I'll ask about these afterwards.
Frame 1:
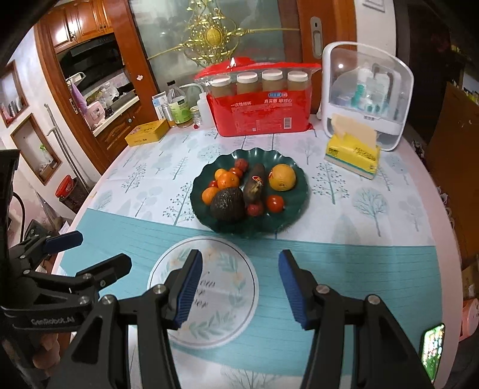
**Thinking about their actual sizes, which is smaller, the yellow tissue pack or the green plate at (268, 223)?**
yellow tissue pack

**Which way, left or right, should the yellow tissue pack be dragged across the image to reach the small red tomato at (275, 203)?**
left

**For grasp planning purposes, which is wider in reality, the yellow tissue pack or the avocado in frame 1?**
yellow tissue pack

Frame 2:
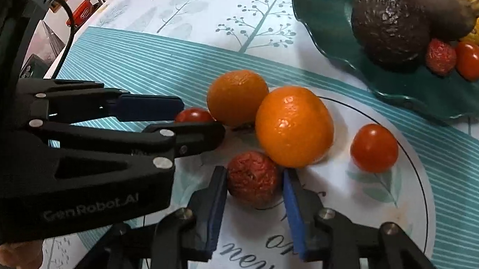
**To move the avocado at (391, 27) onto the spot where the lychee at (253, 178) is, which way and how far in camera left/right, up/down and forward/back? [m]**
left: 0.085, then down: 0.087, then forward: 0.000

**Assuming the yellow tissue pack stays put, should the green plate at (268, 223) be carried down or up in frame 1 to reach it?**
up

